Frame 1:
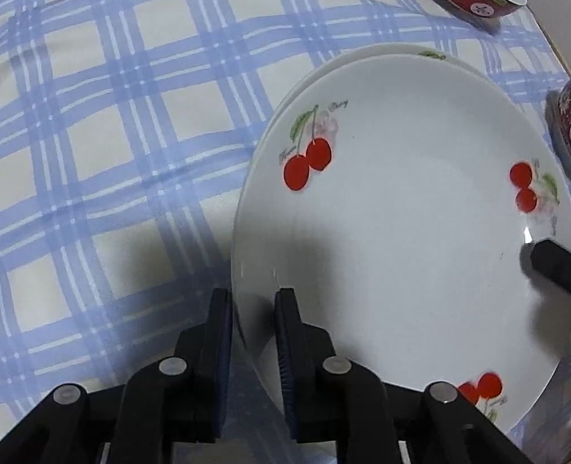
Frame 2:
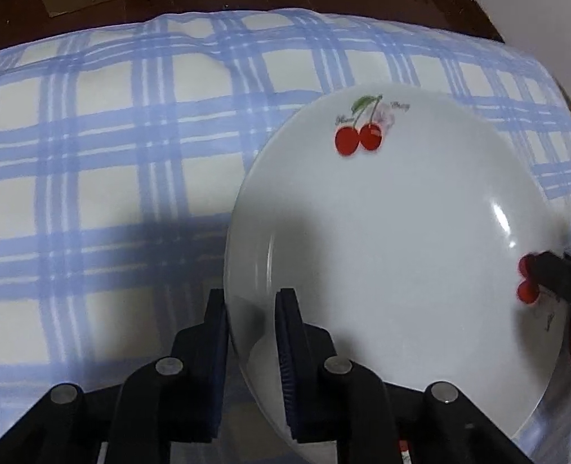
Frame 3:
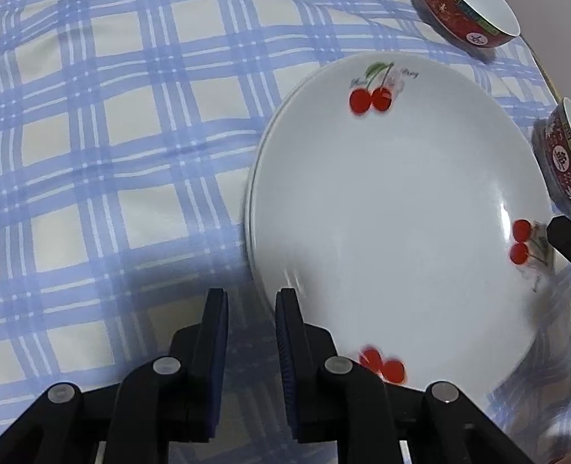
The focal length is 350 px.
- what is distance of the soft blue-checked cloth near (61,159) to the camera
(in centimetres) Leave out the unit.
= 14.7
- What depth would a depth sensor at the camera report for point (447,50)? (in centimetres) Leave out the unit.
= 23.8
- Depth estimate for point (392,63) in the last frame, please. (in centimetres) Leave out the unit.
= 16.6
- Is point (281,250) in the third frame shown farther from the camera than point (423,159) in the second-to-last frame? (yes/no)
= No.
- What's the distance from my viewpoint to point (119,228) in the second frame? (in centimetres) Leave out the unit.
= 13.5
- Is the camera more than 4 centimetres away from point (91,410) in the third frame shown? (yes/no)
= Yes.
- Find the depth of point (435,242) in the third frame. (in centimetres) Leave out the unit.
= 18.2
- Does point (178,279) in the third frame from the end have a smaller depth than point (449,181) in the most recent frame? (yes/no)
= Yes.
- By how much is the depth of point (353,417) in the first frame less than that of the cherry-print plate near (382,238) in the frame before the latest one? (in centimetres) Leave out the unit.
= 10.3
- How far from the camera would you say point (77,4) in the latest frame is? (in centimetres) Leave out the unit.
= 15.1
